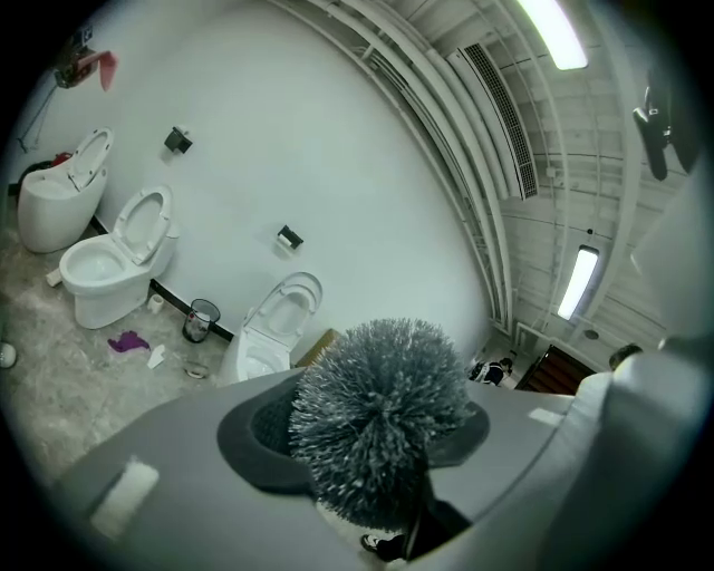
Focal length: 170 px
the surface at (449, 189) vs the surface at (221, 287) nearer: the surface at (221, 287)
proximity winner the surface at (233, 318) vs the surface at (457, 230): the surface at (233, 318)
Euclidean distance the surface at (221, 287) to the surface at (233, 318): 1 ft
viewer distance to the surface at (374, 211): 4 ft
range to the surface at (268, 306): 3 ft
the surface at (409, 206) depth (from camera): 5 ft
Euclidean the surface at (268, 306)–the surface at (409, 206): 5 ft
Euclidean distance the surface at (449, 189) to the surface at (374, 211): 3 ft
